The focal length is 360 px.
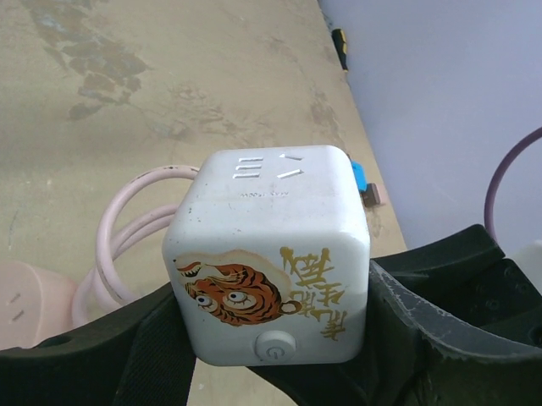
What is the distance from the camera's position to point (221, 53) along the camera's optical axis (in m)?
0.515

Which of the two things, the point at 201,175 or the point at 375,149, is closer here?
the point at 201,175

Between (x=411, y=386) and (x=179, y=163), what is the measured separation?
14.12 inches

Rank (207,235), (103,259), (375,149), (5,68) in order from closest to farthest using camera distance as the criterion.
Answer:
1. (207,235)
2. (103,259)
3. (5,68)
4. (375,149)

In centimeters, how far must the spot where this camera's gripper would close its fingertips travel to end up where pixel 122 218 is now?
23.9

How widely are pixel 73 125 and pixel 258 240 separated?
0.309 m

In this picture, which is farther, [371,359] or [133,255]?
[133,255]

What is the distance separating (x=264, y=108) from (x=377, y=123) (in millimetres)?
360

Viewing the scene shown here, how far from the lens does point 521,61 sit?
0.602m

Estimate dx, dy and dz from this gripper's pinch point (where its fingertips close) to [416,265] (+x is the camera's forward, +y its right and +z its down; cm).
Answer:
(2.3, 6.5, 0.5)

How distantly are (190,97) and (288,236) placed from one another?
0.391 meters

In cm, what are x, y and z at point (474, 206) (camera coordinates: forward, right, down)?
(67.8, 40.1, 0.7)

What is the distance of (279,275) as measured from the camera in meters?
0.099

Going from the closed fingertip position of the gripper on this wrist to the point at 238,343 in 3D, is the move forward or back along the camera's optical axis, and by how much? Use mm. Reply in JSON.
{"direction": "back", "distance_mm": 37}

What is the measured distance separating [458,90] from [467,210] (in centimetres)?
23.7

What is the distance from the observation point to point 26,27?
340mm

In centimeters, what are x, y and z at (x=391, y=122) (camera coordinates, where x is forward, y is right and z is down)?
(77.8, 26.5, -17.7)

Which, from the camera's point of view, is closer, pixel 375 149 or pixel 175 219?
pixel 175 219

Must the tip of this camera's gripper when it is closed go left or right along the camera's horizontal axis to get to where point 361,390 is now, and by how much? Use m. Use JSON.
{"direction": "right", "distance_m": 0.030}

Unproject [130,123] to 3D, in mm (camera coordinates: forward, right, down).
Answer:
(380, -140, -80)

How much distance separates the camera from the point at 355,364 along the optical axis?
5.29 inches

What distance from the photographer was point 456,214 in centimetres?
70.3

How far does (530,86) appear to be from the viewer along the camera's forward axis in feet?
1.956

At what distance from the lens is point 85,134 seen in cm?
34.4

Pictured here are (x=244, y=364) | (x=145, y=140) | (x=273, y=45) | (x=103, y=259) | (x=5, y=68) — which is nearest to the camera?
(x=244, y=364)

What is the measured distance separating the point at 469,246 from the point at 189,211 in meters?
0.137

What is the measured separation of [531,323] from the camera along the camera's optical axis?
13.1 centimetres
